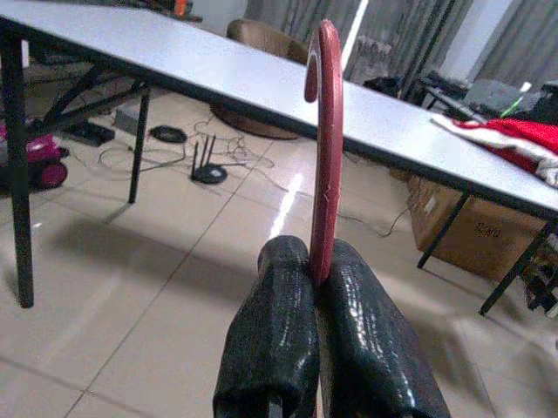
In this image, the depth of pixel (111, 212) is roughly 1.26 m.
In this image, the depth of pixel (534, 241) is roughly 1.25 m.
In this image, the depth of pixel (498, 126) is roughly 1.01 m.
